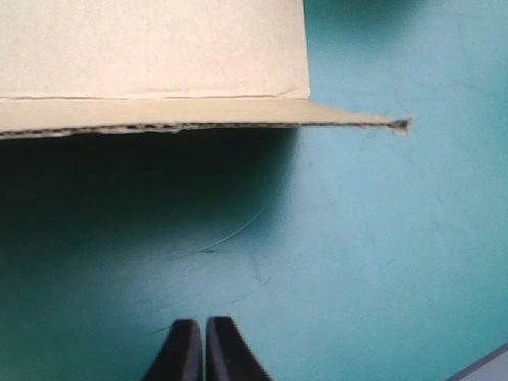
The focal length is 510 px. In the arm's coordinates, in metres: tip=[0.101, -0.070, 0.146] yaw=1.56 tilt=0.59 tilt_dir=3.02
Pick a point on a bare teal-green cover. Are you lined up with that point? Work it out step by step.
Bare teal-green cover: at (29, 311)
Spot straight below the gripper: (189, 350)
Error right in the image: about -0.060 m
Error up in the image: about 0.015 m
Image right, in the arm's axes = (cos(yaw), sin(yaw)) = (cos(1.56), sin(1.56)) = (0.011, 1.000)
Image up, in the arm's axes = (-sin(yaw), cos(yaw)) = (-1.000, 0.011)
Move = error right * image right + error up * image up = -0.060 * (0.011, 1.000) + 0.015 * (-1.000, 0.011) = (-0.016, -0.060) m
Goal = tip + move = (0.101, -0.070) + (-0.016, -0.060) = (0.085, -0.130) m
Distance to move = sqrt((-0.016)^2 + (-0.060)^2) = 0.062 m
Lined up (within 0.02 m)? 0.062 >= 0.02, so no
